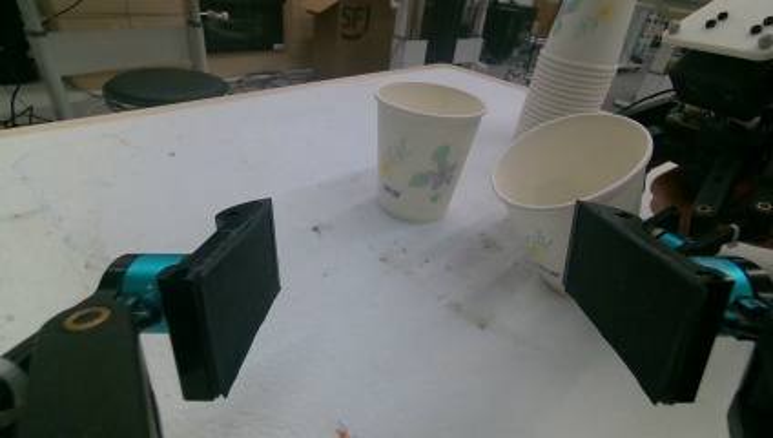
- Would the cup @ (x=420, y=187) go between two walls 100 mm apart? True or false?
= True.
- Depth estimate for the cup @ (x=420, y=187), please. In millimetres, please. Just the number.
= 259
- How big is the cup @ (x=420, y=187) along its longest side (millimetres)? Just the number.
= 97
